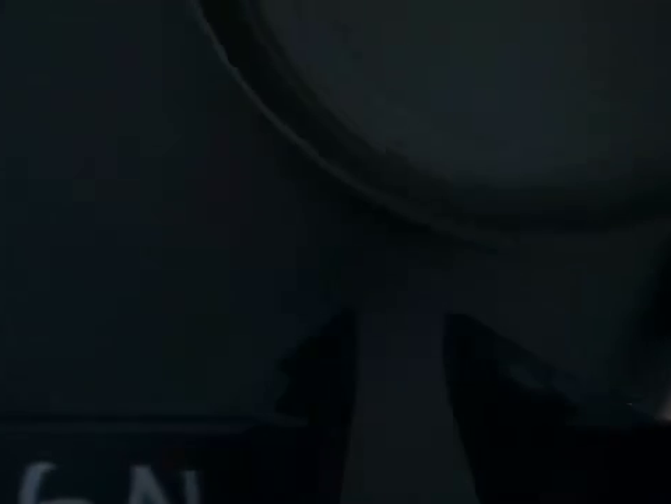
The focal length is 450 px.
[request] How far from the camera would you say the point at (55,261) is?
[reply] 16.7 cm
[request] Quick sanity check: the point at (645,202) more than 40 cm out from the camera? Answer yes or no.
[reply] no
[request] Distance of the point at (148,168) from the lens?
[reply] 16.6 cm
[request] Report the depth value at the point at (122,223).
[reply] 16.7 cm
